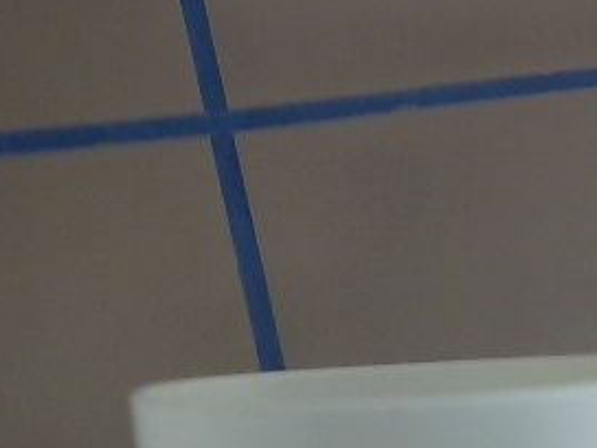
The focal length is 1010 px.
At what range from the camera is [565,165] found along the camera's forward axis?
0.46m

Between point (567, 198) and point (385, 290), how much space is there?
4.06 inches

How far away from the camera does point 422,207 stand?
16.84 inches

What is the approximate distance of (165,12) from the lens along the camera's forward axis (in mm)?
413

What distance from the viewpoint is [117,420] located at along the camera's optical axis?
0.36 m

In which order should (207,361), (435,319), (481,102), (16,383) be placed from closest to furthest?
(16,383) < (207,361) < (435,319) < (481,102)

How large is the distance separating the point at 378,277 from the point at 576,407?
0.32 meters

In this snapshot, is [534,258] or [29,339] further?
[534,258]

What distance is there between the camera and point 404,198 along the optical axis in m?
0.43

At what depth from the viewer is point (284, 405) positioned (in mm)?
93

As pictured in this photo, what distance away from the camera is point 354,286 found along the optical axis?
16.05 inches

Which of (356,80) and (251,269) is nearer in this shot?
(251,269)

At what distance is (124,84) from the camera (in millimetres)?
399

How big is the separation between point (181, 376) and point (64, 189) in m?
0.08

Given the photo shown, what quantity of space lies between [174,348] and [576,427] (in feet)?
0.96

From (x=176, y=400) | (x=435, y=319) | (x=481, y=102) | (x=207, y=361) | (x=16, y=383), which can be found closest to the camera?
(x=176, y=400)

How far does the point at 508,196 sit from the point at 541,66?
2.74 inches

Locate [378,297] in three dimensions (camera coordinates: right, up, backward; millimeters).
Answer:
(32, -30, -410)

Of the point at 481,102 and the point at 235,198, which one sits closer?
the point at 235,198

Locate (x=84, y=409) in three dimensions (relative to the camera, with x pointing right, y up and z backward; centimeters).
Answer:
(-7.5, -6.5, -36.1)

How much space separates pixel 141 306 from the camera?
37.7 cm

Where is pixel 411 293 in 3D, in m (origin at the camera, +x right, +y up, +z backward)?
(0.046, -0.028, -0.415)

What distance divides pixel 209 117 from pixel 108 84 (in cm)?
4.1
